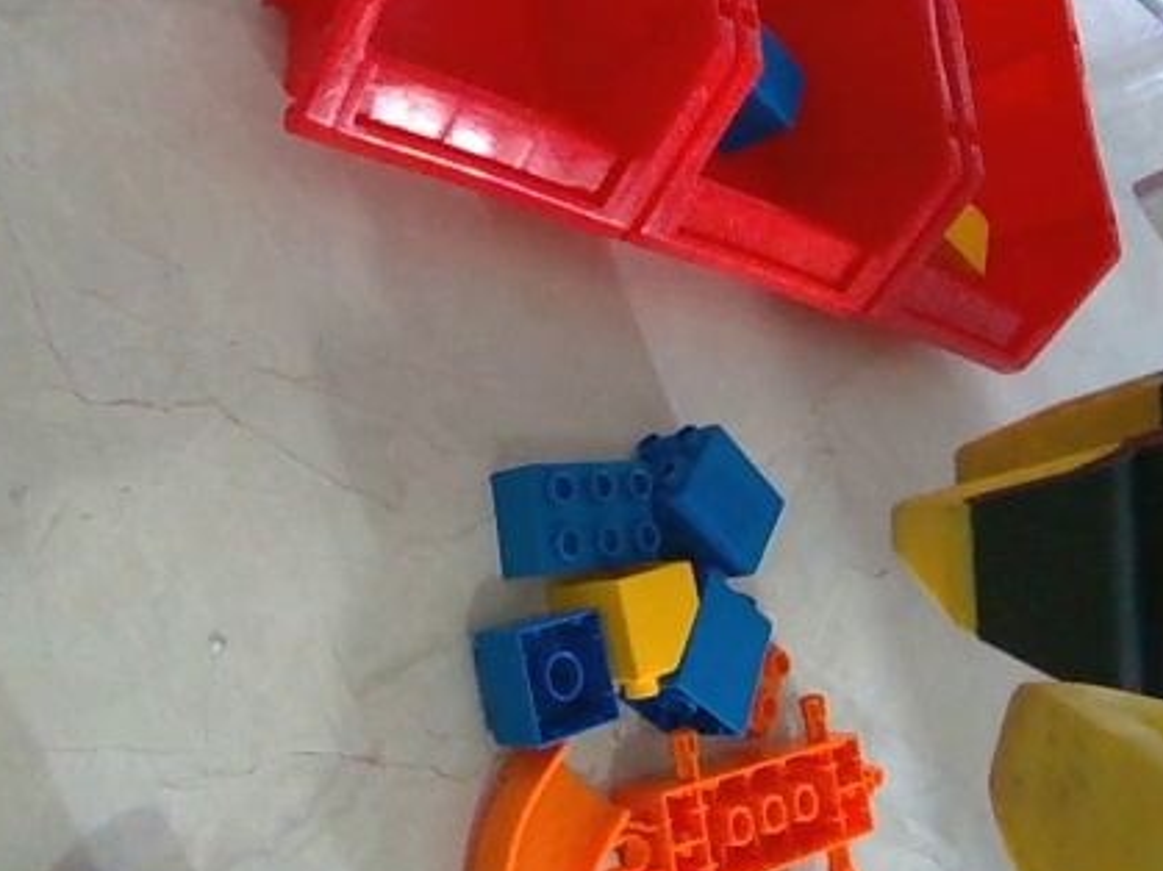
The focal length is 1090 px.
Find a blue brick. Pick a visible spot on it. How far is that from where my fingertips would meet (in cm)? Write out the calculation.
Where the fingertips would meet: at (445, 746), depth ≈ 9.3 cm
Blue brick: at (720, 509), depth ≈ 34.2 cm
Ahead = object depth - fingertip depth = 34.2 - 9.3 = 24.9 cm
Right of the fingertips ≈ 8.8 cm
Down from the fingertips ≈ 2.0 cm
Straight-line distance = sqrt(ahead^2 + right^2 + down^2) = sqrt(24.9^2 + 8.8^2 + 2.0^2) = 26.5 cm
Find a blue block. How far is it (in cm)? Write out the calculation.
Position in the image: (548, 692)
Edge pixels: (480, 695), (608, 668)
Apparent size = sqrt((608 - 480)^2 + (695 - 668)^2) = 131 px
Physical size ≈ 3.7 cm
Depth = focal length * physical size / apparent size = 1090 * 3.7 / 131 = 30.8 cm
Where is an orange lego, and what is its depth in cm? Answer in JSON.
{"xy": [548, 830], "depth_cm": 29.5}
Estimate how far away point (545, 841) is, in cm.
29.3
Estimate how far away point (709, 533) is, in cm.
33.8
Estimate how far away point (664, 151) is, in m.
0.332
